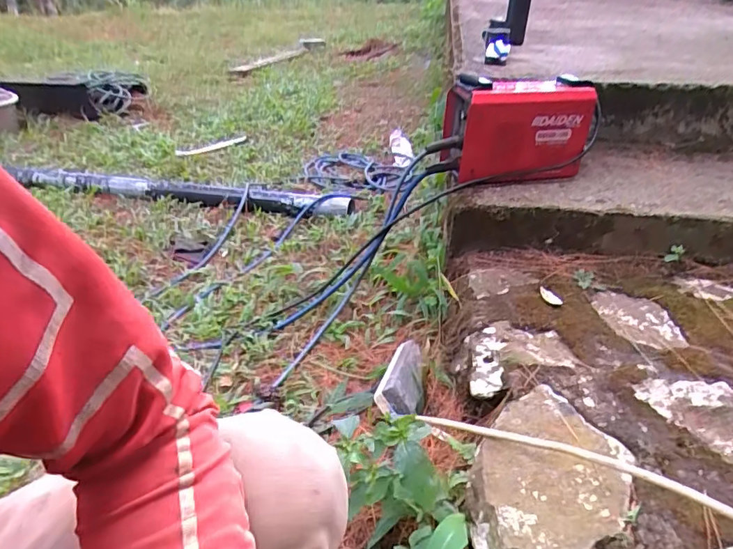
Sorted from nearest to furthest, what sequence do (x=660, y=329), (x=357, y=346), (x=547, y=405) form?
(x=547, y=405) < (x=660, y=329) < (x=357, y=346)

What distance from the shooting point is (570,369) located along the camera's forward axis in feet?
2.30

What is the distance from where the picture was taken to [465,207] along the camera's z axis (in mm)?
961

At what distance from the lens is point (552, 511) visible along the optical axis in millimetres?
521

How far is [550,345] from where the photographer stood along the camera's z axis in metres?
0.75

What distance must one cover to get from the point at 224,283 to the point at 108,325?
1106 mm

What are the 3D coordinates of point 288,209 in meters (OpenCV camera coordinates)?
(-0.253, -0.212, 1.631)

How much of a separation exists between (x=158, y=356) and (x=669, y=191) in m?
1.06

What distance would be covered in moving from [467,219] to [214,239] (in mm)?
856

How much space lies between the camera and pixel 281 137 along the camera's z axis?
2361mm

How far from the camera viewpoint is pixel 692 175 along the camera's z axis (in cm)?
108.9

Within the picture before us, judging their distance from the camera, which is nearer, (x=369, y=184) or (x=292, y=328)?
(x=292, y=328)

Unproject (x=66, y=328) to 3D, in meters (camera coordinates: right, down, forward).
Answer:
(-0.131, 0.024, 0.219)

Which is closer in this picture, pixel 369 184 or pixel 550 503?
pixel 550 503

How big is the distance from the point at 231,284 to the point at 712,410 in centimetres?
103.7

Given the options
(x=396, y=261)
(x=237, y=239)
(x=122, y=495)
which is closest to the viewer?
(x=122, y=495)

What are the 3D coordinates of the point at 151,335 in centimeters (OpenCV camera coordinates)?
(-11.0, 3.1, 25.5)

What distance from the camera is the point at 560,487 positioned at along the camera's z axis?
544 millimetres

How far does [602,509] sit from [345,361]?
555 mm

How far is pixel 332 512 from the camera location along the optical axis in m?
0.35

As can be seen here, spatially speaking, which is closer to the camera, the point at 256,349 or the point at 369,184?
the point at 256,349

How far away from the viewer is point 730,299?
2.761 ft

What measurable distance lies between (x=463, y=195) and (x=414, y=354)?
329mm
